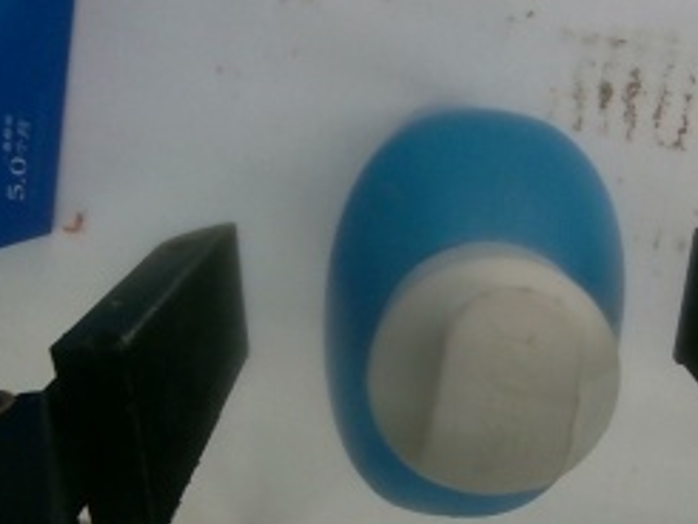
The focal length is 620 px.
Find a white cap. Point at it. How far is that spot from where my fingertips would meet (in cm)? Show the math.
Where the fingertips would meet: at (458, 277), depth ≈ 11.2 cm
White cap: at (497, 360), depth ≈ 7.0 cm
Forward = object depth - fingertip depth = 7.0 - 11.2 = -4.2 cm
Right of the fingertips ≈ 0.0 cm
Down from the fingertips ≈ 0.7 cm
Straight-line distance = √(forward² + right² + down²) = √((-4.2)² + 0.0² + 0.7²) = 4.3 cm
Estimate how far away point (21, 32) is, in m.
0.219
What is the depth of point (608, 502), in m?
0.287
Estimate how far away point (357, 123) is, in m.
0.256
